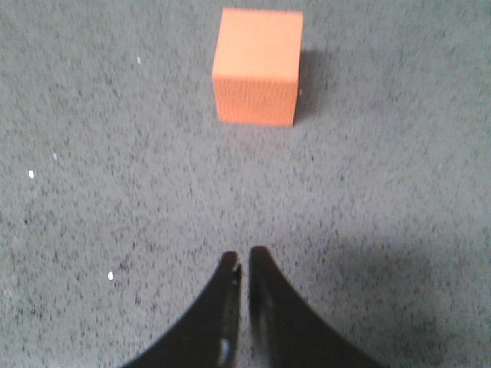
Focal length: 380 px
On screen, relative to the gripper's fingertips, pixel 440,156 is higher.
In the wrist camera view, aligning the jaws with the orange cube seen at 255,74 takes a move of 0.2 in to the right and 1.8 in up.
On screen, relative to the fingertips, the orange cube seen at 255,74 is higher.
